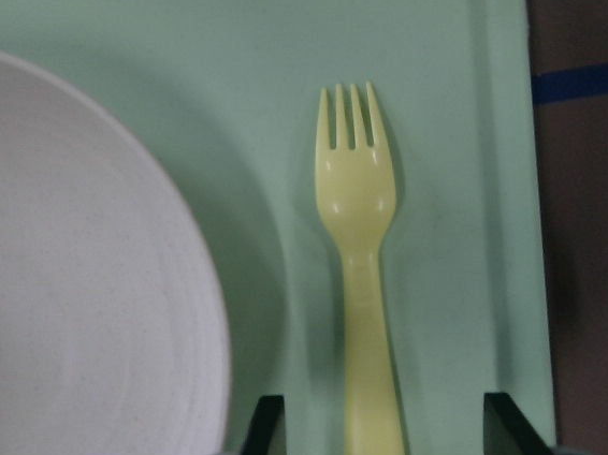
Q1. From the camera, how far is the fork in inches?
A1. 6.5in.

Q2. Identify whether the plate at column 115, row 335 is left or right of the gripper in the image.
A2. Left.

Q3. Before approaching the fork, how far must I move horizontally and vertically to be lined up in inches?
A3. 0.4in to the left; 3.0in up.

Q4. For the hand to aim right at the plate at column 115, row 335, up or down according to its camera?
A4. Up.

